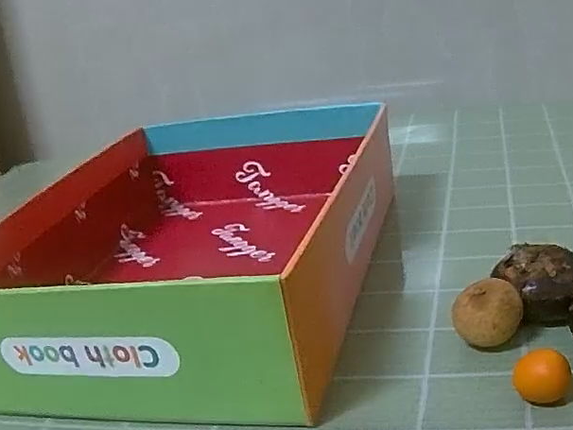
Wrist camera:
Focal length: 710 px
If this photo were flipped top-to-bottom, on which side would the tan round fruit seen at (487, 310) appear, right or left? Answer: right
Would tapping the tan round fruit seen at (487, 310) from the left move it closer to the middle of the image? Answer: no
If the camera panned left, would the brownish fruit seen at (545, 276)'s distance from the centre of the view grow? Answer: yes
